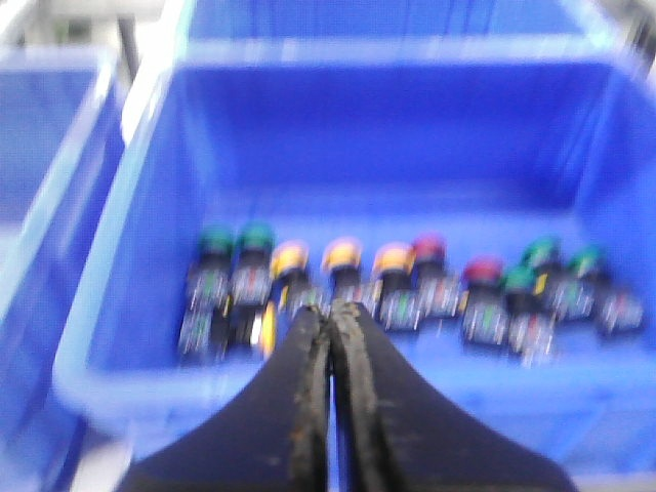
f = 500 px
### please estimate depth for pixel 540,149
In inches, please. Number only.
21.3

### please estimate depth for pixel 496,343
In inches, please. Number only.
16.4

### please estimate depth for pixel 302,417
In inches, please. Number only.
2.8

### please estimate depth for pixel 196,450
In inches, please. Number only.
2.4

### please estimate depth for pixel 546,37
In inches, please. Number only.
23.1

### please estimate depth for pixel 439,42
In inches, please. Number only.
30.8

